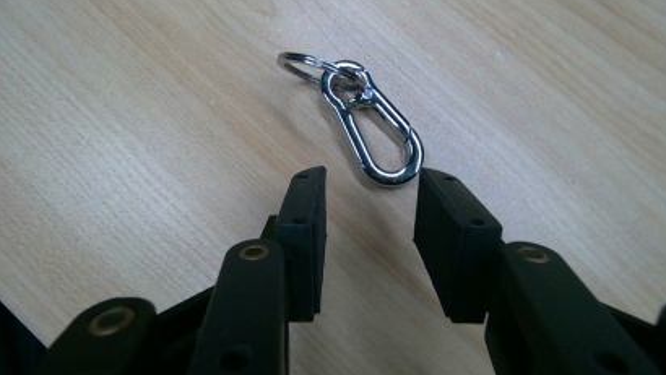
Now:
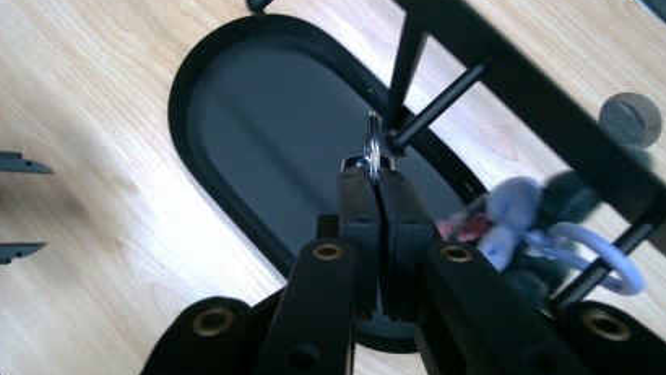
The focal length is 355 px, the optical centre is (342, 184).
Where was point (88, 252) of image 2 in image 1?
out of view
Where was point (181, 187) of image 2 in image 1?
out of view
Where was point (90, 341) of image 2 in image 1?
out of view
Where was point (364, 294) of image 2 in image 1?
on the gripper
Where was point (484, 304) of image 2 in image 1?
on the gripper
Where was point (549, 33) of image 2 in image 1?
out of view
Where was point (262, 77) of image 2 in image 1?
out of view
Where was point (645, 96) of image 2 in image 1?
out of view
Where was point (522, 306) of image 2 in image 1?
on the gripper
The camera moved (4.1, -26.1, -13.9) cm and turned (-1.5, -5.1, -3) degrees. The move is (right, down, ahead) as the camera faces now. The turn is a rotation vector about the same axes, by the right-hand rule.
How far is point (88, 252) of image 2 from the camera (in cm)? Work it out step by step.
Same point in image 1: out of view, so can't triangulate
Estimated depth ≈ 29.4 cm
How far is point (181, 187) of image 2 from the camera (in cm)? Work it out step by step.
Same point in image 1: out of view, so can't triangulate
Estimated depth ≈ 29.7 cm
